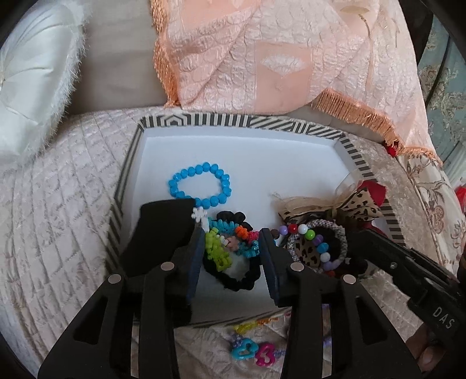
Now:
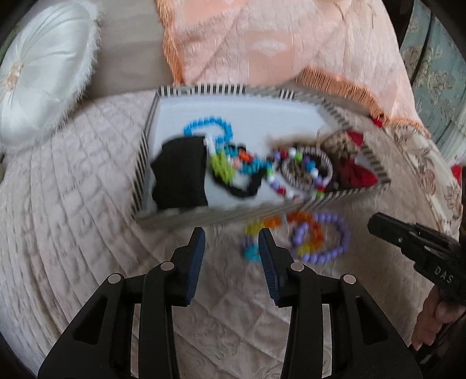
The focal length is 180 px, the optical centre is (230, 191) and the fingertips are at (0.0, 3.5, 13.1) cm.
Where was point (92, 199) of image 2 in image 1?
[69, 260]
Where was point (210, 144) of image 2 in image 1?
[200, 217]
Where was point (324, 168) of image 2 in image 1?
[336, 246]
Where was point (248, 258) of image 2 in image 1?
[236, 356]
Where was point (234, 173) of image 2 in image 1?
[228, 258]
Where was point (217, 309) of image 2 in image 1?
out of view
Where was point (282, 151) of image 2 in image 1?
[290, 226]
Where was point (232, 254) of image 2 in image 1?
[219, 349]
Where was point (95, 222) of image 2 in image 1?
[75, 292]
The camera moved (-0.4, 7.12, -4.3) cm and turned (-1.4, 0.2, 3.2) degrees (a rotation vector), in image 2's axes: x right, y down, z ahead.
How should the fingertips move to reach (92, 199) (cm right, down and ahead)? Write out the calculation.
In image 1: (69, 260)
Lens distortion: too large to triangulate
Estimated depth ≈ 16.2 cm
Right of the camera ≈ -15.9 cm
Down from the camera ≈ 0.9 cm
From the fingertips = (right, down, depth) - fingertips = (-15.9, 0.9, 16.2) - (0.0, 3.5, 13.1) = (-15.9, -2.6, 3.1) cm
Between the fingers? no
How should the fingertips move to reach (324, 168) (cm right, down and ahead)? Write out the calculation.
In image 1: (336, 246)
Lens distortion: too large to triangulate
Estimated depth ≈ 19.0 cm
Right of the camera ≈ 11.0 cm
Down from the camera ≈ -2.6 cm
From the fingertips = (right, down, depth) - fingertips = (11.0, -2.6, 19.0) - (0.0, 3.5, 13.1) = (11.0, -6.1, 5.9) cm
Between the fingers? no
